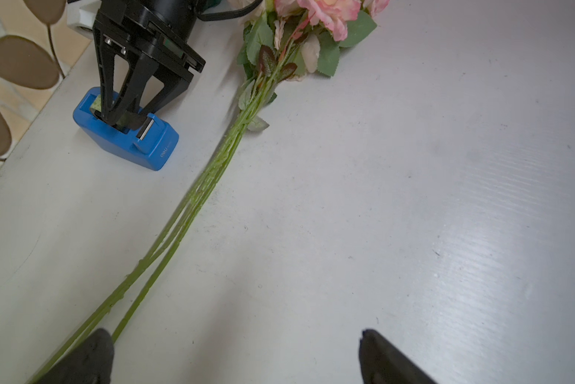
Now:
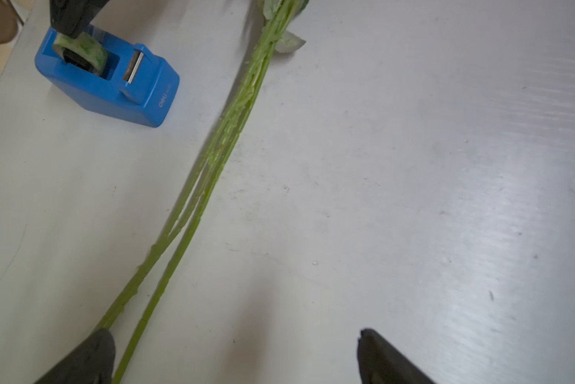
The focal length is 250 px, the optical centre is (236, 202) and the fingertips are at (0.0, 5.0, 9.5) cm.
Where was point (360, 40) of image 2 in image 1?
[308, 129]
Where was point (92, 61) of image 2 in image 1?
[115, 120]
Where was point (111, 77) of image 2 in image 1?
[128, 132]
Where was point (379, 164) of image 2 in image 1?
[312, 218]
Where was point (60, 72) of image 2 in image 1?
[90, 124]
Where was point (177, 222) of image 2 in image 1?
[162, 244]
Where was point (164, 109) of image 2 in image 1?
[164, 158]
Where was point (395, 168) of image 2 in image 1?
[322, 222]
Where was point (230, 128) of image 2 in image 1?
[209, 179]
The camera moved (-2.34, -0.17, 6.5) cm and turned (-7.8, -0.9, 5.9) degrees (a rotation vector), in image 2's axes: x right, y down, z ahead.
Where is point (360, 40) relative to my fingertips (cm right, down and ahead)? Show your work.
Match in image 1: (308, 129)
Lens distortion: small
Without the rotation = (308, 129) rotated by (7.8, 0.9, -5.9) degrees = (306, 82)
Parallax in x = 306 − 360 = -54 px
Pixels from centre = 306 − 236 = 70 px
Depth = (focal length × move right − pixels from centre × move ahead) ÷ parallax = (250 × (-2.34) − 70 × 6.5) ÷ (-54) = (-585 − 455) ÷ (-54) = -1040 ÷ (-54) = 19.3 cm
Right of the camera ≈ 9.7 cm
Down from the camera ≈ -11.8 cm
From the fingertips = (right, down, depth) − fingertips = (9.7, -11.8, 19.3) − (0.0, 5.0, 9.5) = (9.7, -16.8, 9.8) cm
Between the fingers? no
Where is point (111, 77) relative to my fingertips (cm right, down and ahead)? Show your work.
Match in image 1: (128, 132)
Lens distortion: small
Without the rotation = (128, 132) rotated by (7.8, 0.9, -5.9) degrees = (119, 106)
Parallax in y = 106 − 77 = 29 px
Pixels from centre = 106 − 202 = -96 px
Depth = (focal length × move down − pixels from centre × move ahead) ÷ parallax = (250 × (-0.17) − (-96) × 6.5) ÷ 29 = (-42.5 − (-624)) ÷ 29 = 581.5 ÷ 29 = 20.1 cm
Right of the camera ≈ -10.0 cm
Down from the camera ≈ -9.4 cm
From the fingertips = (right, down, depth) − fingertips = (-10.0, -9.4, 20.1) − (0.0, 5.0, 9.5) = (-10.0, -14.4, 10.6) cm
Between the fingers? no
